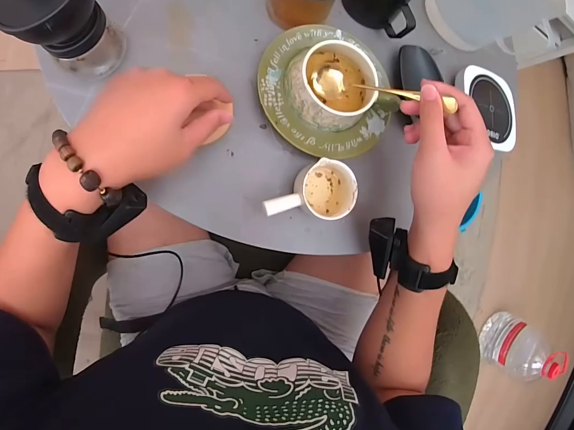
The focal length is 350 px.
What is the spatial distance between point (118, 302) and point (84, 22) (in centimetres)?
44.0

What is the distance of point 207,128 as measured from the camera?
0.294 meters

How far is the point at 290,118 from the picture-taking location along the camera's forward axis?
1.232 ft

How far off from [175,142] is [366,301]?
1.391 ft

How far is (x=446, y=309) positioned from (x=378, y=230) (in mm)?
345

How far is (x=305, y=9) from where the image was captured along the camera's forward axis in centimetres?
36.8

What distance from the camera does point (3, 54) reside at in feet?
2.670

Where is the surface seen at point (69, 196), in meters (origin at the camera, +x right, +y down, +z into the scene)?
(-0.163, -0.016, 0.224)

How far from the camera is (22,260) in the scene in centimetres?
23.7

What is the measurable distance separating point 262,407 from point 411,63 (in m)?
0.425

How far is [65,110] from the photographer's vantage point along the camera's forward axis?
0.354m

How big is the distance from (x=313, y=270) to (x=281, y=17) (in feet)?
1.356

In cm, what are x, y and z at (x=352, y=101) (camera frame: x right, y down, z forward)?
(8.2, -13.1, 38.7)

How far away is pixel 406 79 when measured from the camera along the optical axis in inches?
15.72

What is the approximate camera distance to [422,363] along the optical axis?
37.7 centimetres

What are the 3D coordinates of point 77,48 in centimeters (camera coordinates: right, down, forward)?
(-19.5, -17.3, 26.7)

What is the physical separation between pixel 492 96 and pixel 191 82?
432mm

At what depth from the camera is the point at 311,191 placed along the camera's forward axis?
39.8 cm
